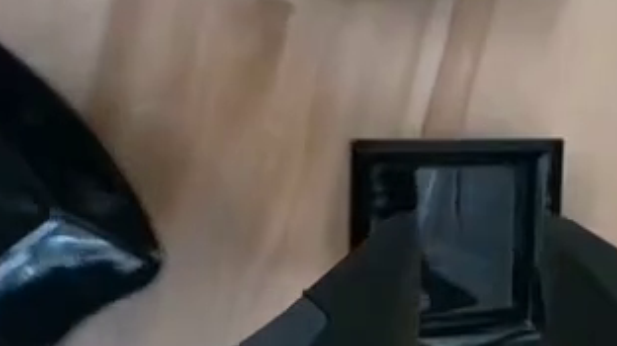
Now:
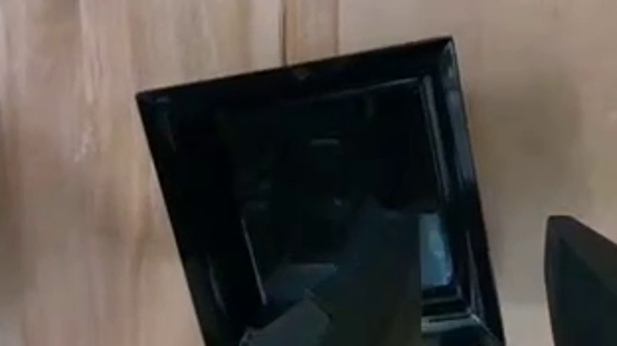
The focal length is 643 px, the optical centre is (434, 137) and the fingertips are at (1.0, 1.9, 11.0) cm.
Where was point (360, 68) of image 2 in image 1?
[501, 149]
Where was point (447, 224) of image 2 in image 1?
[520, 260]
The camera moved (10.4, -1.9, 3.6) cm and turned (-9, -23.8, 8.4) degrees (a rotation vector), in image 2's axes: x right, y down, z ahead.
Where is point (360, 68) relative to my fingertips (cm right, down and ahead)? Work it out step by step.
Match in image 1: (501, 149)
Lens distortion: small
With the camera's turn undone = (501, 149) rotated by (9, 23.8, -8.4) degrees = (797, 7)
Shift in x = 797 - 360 = 437 px
Pixels from centre = 797 - 434 = 363 px
Depth = (focal length * move right - pixels from centre * move ahead) / shift = (643 * 10.4 - 363 * 3.6) / 437 = (6687.2 - 1306.8) / 437 = 5380.4 / 437 = 12.3 cm
Right of the camera = (x - centre x) * depth / focal length = (360 - 434) * 12.3 / 643 = -1.4 cm
Down from the camera = (y - centre y) * depth / focal length = (68 - 137) * 12.3 / 643 = -1.3 cm
From the fingertips = (right, down, depth) - fingertips = (-1.4, -1.3, 12.3) - (1.0, 1.9, 11.0) = (-2.4, -3.2, 1.3) cm
If I closed now, would that point be between the fingertips? no
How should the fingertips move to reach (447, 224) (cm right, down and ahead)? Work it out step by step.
Match in image 1: (520, 260)
Lens distortion: small
With the camera's turn undone = (520, 260) rotated by (9, 23.8, -8.4) degrees = (835, 130)
Shift in x = 835 - 447 = 388 px
Pixels from centre = 835 - 434 = 401 px
Depth = (focal length * move right - pixels from centre * move ahead) / shift = (643 * 10.4 - 401 * 3.6) / 388 = (6687.2 - 1443.6) / 388 = 5243.6 / 388 = 13.5 cm
Right of the camera = (x - centre x) * depth / focal length = (447 - 434) * 13.5 / 643 = 0.3 cm
Down from the camera = (y - centre y) * depth / focal length = (224 - 137) * 13.5 / 643 = 1.8 cm
From the fingertips = (right, down, depth) - fingertips = (0.3, 1.8, 13.5) - (1.0, 1.9, 11.0) = (-0.7, -0.1, 2.5) cm
If I closed now, would that point be between the fingertips? no
